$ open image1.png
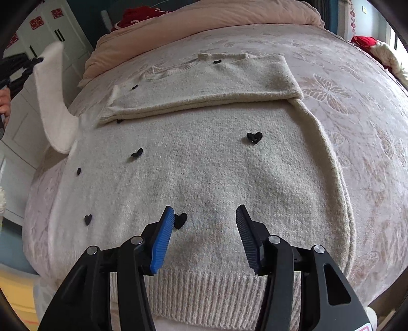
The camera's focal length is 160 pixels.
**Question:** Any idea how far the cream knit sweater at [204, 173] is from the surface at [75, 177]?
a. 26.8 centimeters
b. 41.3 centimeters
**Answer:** a.

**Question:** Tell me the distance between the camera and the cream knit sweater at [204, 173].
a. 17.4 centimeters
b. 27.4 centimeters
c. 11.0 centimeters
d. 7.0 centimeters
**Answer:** a.

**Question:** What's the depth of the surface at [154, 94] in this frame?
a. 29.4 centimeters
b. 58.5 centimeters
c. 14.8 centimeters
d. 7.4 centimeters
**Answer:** a.

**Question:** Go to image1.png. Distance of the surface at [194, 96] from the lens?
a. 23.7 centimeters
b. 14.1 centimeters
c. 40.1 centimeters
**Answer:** a.

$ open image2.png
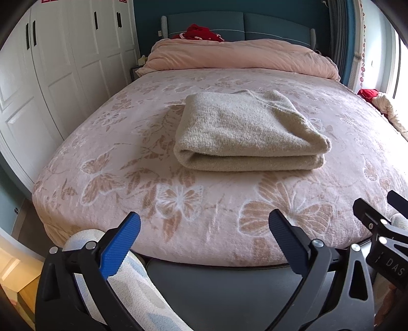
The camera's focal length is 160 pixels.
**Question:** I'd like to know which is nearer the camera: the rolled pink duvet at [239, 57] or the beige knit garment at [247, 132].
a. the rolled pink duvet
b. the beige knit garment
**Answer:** b.

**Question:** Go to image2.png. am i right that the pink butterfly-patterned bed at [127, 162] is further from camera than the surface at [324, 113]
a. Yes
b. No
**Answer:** b.

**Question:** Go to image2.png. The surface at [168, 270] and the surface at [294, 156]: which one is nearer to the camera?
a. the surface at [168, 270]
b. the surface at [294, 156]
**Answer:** a.

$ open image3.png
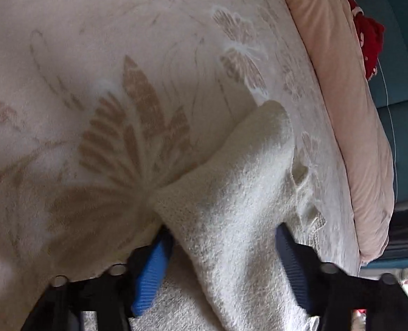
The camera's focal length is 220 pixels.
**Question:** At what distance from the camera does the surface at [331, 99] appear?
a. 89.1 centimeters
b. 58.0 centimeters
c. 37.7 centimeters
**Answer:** b.

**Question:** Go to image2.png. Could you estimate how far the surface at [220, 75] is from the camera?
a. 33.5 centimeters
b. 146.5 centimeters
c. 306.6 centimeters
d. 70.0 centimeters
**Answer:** d.

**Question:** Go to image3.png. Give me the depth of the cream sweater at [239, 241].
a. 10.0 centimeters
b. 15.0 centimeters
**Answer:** b.

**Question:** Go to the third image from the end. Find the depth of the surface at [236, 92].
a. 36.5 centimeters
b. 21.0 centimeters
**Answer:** b.

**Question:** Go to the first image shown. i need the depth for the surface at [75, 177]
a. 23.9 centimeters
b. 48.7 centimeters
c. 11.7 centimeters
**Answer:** a.

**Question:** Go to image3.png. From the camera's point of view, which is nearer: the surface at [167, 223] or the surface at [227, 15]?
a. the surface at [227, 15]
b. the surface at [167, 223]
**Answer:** b.

